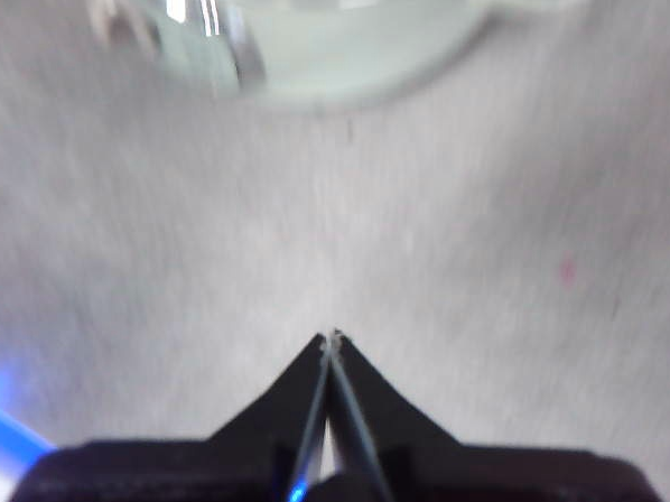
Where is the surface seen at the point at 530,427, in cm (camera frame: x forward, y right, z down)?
(30.6, 11.7, 10.6)

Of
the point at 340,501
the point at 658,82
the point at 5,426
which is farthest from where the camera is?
the point at 658,82

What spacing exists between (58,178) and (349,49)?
7.44 inches

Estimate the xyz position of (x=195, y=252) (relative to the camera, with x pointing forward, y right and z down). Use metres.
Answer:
(0.305, -0.084, 0.001)

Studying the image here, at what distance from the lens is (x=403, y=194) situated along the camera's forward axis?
311 millimetres

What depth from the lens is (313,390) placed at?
9.7cm

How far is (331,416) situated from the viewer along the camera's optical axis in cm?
11.8

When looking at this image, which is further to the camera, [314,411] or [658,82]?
[658,82]

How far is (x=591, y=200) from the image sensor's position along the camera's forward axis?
0.314 meters

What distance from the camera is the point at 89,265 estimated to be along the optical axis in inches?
11.86

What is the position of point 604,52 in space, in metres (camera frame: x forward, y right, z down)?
(0.320, 0.170, -0.126)

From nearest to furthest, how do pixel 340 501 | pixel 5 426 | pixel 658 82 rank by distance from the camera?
pixel 340 501
pixel 5 426
pixel 658 82

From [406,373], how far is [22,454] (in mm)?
228

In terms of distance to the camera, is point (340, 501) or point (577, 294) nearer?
point (340, 501)

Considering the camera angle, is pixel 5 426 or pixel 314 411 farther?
pixel 5 426

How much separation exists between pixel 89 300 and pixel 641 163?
1.140ft

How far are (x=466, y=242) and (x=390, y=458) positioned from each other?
256mm

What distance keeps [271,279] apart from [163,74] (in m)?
0.142

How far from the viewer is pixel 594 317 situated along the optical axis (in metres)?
0.311

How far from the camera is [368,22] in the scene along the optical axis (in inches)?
11.83

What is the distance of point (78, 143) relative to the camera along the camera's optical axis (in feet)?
0.998

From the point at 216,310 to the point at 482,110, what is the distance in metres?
0.205

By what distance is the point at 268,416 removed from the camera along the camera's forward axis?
0.087 meters
